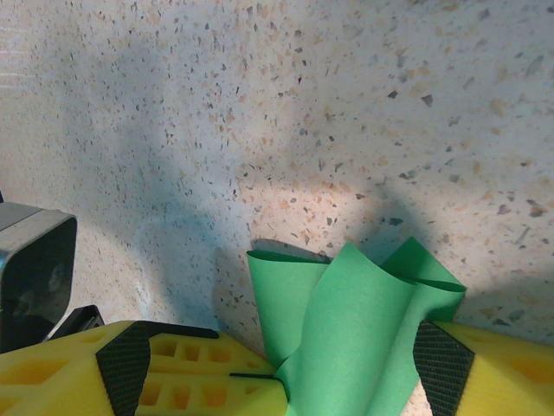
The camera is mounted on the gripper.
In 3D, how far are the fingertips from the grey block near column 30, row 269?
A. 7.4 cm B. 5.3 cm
A.
